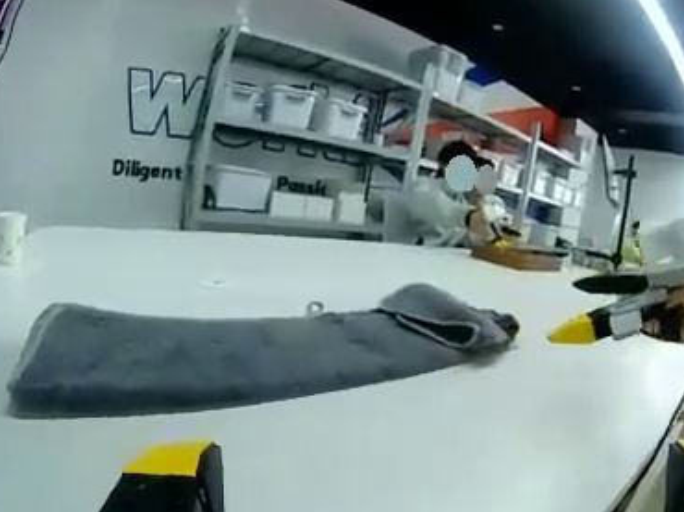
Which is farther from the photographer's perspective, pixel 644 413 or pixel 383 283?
pixel 383 283

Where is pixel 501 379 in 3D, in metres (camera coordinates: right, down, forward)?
(0.169, 0.135, 0.383)

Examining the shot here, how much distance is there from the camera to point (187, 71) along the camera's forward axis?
2415 millimetres

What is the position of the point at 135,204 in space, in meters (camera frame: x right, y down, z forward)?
(-1.454, -0.361, 2.439)

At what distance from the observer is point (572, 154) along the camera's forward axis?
4377mm

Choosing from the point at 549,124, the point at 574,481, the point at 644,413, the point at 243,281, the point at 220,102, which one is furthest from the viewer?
the point at 549,124

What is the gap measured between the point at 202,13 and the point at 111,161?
46.82 inches

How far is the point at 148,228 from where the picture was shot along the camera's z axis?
8.291ft

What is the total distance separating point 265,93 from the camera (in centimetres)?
232.9

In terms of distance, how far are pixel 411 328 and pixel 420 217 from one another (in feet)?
4.46

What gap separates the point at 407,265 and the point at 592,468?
865 millimetres

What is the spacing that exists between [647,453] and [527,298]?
64.1 cm

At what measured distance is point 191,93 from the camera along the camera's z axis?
8.115 ft

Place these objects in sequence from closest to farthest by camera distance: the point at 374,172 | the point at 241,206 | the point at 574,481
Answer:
1. the point at 574,481
2. the point at 241,206
3. the point at 374,172

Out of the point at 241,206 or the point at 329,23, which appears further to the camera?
the point at 329,23

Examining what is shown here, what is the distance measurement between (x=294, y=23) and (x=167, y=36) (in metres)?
1.01

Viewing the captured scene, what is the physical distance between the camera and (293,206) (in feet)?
8.60

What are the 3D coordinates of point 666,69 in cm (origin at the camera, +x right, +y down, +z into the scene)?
(316.3, -205.9, 266.2)

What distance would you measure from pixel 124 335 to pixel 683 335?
0.57 metres

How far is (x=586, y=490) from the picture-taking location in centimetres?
19.5

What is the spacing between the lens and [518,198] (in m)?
3.51

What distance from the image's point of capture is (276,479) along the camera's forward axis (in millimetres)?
211

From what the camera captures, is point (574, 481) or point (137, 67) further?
point (137, 67)
